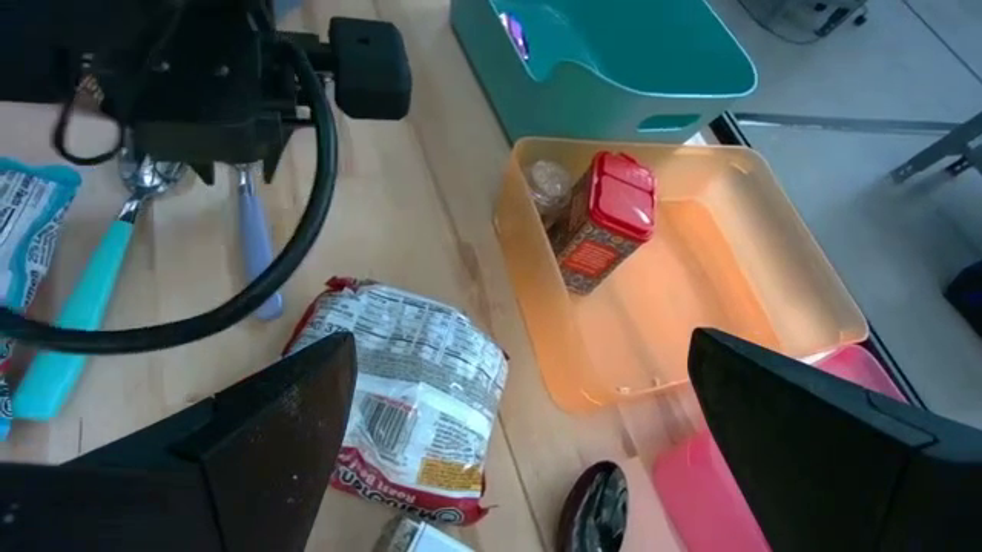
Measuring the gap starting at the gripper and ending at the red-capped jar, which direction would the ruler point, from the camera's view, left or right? Right.
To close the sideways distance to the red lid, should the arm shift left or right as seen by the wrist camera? Right.
